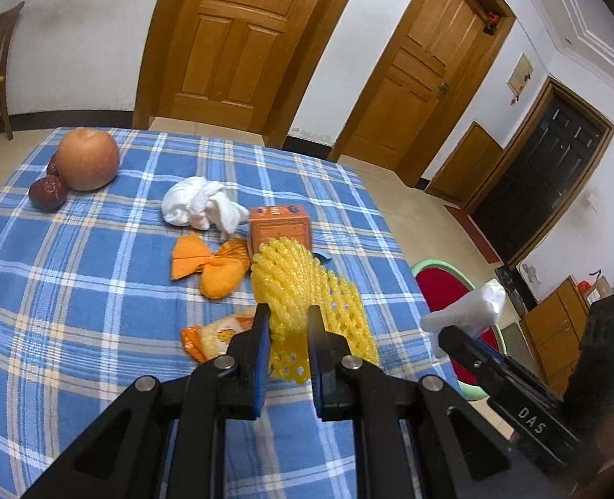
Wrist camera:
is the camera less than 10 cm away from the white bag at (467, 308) No
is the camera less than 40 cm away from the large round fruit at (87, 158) Yes
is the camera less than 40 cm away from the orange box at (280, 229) Yes
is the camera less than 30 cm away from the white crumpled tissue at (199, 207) Yes
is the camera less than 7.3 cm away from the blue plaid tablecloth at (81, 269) No
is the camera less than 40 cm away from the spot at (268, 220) Yes
